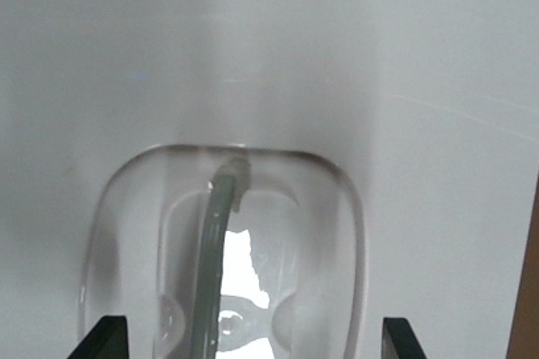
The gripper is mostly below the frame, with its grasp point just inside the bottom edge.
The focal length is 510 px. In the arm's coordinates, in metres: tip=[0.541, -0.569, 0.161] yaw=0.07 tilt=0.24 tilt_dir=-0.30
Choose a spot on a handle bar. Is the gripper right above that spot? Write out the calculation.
Handle bar: at (214, 285)
Where the gripper would land: (236, 295)
Gap right in the picture: about -0.009 m
Gap up in the picture: about 0.007 m
Picture right, in the arm's axes = (cos(yaw), sin(yaw)) = (cos(0.07), sin(0.07)) = (0.998, 0.070)
Picture up, in the arm's axes = (-sin(yaw), cos(yaw)) = (-0.070, 0.998)
Move = gap right * picture right + gap up * picture up = -0.009 * (0.998, 0.070) + 0.007 * (-0.070, 0.998) = (-0.009, 0.006) m
New position = tip + move = (0.541, -0.569) + (-0.009, 0.006) = (0.532, -0.563) m
Length of the move = sqrt((-0.009)^2 + 0.006^2) = 0.011 m
Lined up (within 0.02 m)? 0.011 < 0.02, so yes
